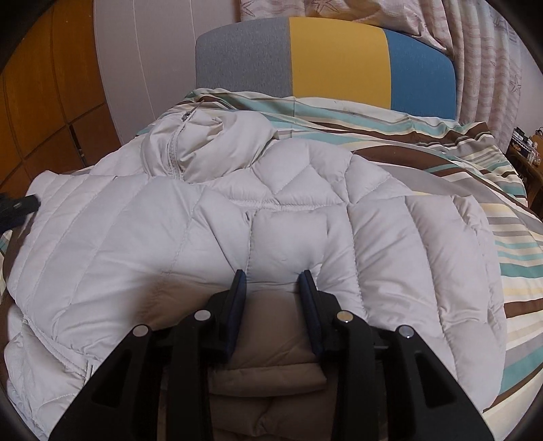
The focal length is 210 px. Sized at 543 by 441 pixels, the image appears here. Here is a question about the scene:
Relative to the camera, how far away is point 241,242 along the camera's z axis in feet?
0.40

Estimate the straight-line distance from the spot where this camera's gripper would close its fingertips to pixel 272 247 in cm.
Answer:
2.9

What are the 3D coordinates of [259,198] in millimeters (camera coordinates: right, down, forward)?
(-9, -22, 159)

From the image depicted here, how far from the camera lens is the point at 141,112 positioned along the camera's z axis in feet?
3.42

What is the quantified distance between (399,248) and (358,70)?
0.76 metres

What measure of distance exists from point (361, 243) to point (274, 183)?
8.7 centimetres

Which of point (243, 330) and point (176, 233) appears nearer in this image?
point (243, 330)

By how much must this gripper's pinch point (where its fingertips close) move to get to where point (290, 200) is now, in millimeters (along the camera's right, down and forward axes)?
(13, -57, 27)

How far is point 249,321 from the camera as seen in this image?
3.57 inches

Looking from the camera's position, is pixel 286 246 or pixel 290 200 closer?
pixel 286 246

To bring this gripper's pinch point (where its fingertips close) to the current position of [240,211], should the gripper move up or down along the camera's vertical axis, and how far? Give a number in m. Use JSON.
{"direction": "up", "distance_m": 0.047}

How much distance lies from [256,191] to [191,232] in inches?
2.56

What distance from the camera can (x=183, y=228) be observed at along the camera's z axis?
119mm

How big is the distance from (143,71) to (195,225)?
1.39m

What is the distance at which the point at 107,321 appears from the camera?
7.2cm

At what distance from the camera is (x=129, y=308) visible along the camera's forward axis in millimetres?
82

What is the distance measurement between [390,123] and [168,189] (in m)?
0.75

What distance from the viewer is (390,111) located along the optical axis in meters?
0.59

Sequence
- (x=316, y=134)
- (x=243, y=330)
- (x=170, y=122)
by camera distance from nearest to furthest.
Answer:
(x=243, y=330)
(x=170, y=122)
(x=316, y=134)

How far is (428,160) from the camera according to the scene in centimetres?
22.4

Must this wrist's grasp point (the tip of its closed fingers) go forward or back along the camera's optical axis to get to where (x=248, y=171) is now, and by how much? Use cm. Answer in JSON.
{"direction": "forward", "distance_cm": 5.3}

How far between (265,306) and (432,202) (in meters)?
0.13

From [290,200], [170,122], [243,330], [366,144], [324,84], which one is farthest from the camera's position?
[324,84]

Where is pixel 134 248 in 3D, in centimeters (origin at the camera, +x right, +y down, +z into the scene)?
(-7.8, 1.2, 10.0)

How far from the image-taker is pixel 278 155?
0.19 metres

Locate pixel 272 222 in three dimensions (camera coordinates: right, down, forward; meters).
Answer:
(0.000, -0.003, 0.125)
